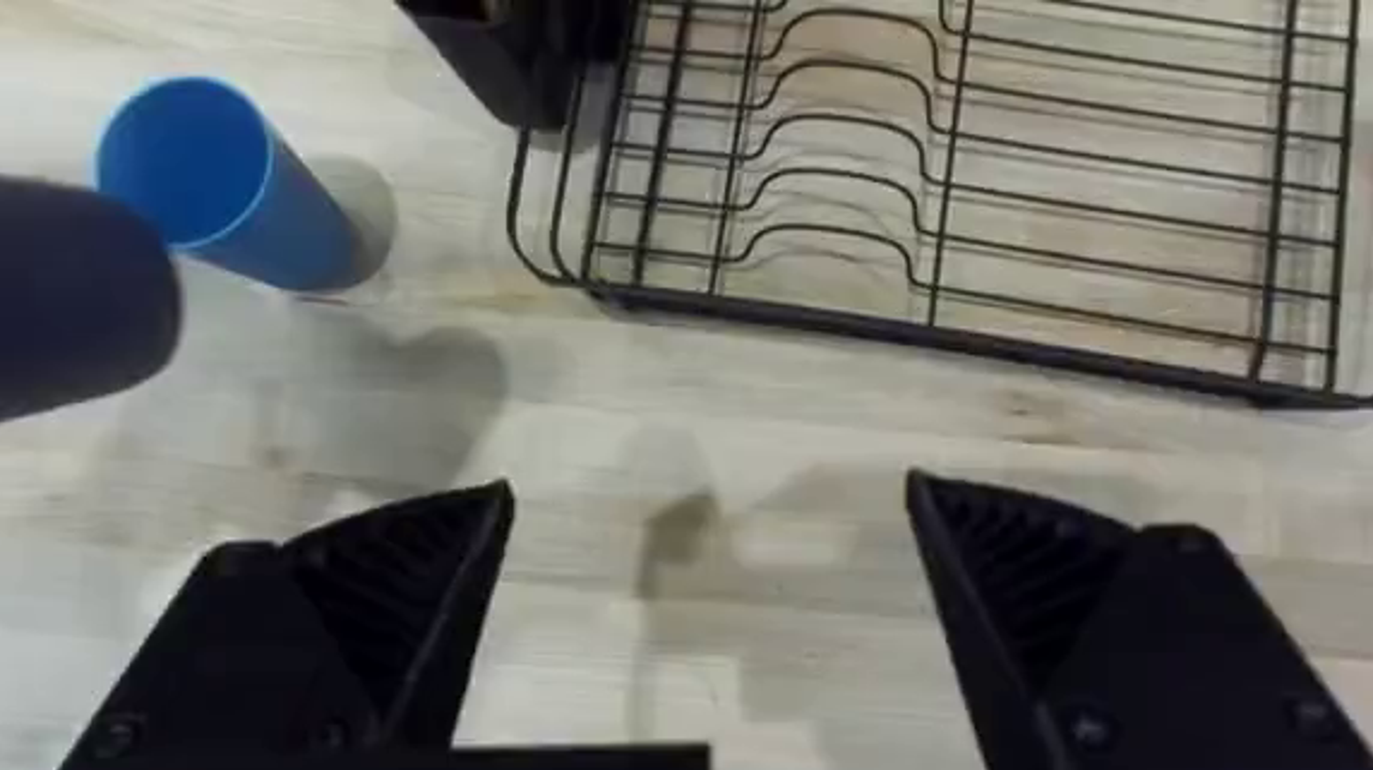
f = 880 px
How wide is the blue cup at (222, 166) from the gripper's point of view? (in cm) 6.1 centimetres
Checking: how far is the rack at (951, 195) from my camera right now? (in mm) 455 millimetres
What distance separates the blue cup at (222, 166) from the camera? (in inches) 16.8 inches
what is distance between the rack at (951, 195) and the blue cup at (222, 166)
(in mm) 364 millimetres
